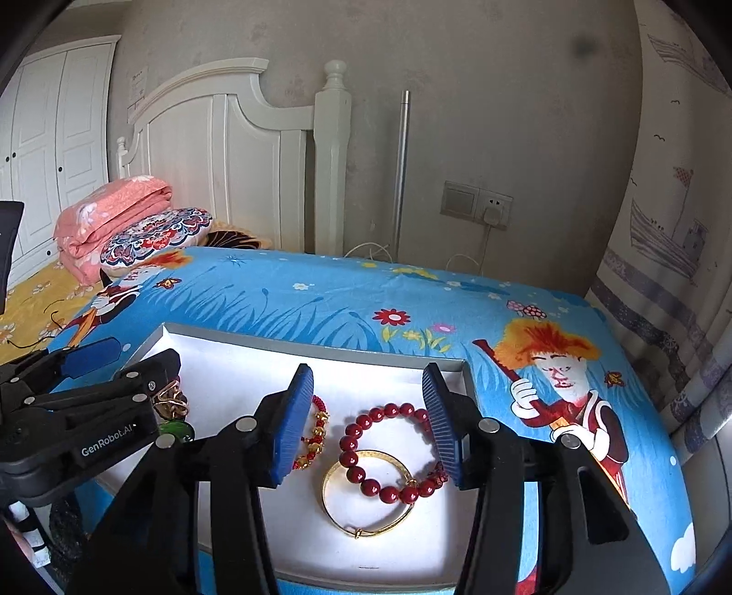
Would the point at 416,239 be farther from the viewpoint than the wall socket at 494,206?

Yes

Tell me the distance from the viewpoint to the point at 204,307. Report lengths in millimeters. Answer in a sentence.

In this image, the depth of the point at 204,307 is roughly 311 millimeters.

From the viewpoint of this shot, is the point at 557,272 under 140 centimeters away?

Yes

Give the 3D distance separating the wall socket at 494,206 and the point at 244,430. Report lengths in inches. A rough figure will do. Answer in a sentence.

Taking depth into account, the wall socket at 494,206 and the point at 244,430 are 28 inches apart.

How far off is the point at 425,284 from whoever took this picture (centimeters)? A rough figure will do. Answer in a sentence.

The range from the camera to the point at 425,284 is 38 centimeters.

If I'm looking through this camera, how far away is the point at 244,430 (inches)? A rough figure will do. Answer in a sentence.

The point at 244,430 sits 3 inches from the camera.

